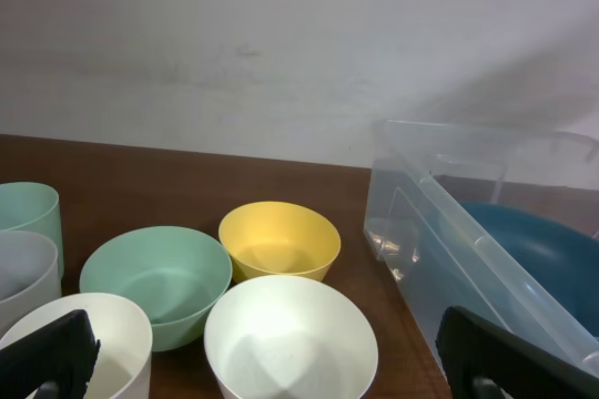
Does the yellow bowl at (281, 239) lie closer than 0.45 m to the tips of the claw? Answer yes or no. Yes.
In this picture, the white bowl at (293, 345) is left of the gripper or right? right
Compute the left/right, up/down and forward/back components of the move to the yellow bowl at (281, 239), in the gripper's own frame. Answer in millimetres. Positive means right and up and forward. (12, -148, 277)
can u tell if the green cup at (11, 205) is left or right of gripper left
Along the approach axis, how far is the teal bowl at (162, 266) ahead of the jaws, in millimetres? 214
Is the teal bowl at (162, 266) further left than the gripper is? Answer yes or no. Yes.
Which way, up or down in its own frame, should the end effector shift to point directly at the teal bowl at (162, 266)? down
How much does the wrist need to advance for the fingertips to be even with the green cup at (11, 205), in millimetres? 205
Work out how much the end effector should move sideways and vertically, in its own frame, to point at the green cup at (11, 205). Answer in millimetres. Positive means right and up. (-225, -68)
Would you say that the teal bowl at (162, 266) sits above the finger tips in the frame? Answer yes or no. Yes.
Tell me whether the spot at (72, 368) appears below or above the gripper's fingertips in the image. Below.
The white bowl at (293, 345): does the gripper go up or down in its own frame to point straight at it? down
